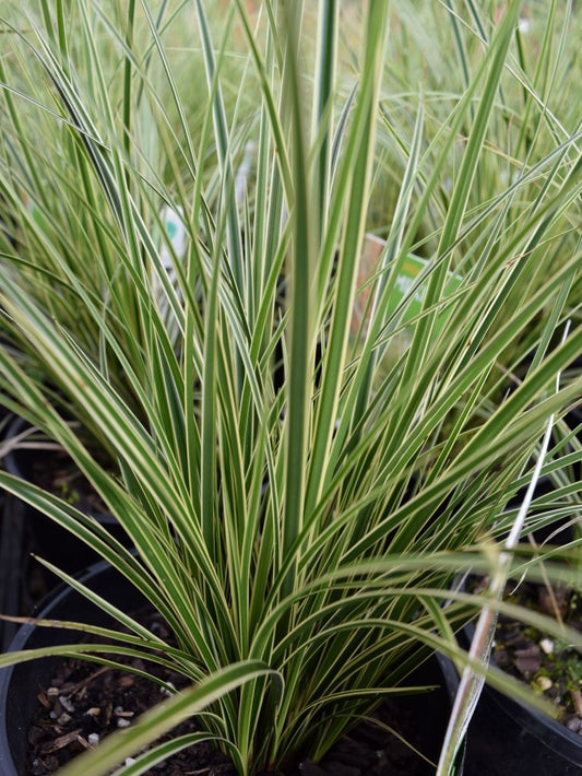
The depth of the green plant tag near x=399, y=285 is 746 millimetres.
The segment joining the green plant tag near x=399, y=285 and the point at x=87, y=270 has a length of 227 millimetres.
Looking at the point at x=16, y=539 and the point at x=530, y=655, the one further back is the point at x=16, y=539.
Of the point at x=218, y=639 and the point at x=87, y=270, the camera is closer to the point at x=218, y=639.
The vector from the point at x=16, y=539 to the point at x=218, y=639 has a length of 352 millimetres.
